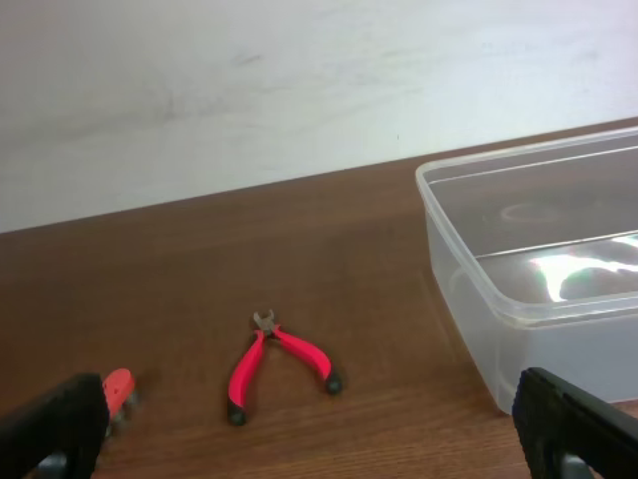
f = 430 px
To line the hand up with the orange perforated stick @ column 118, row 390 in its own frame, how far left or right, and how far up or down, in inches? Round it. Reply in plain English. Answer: Move 6 inches left and 6 inches down.
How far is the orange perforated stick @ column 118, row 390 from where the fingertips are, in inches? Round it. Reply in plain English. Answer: Looks like 11 inches.
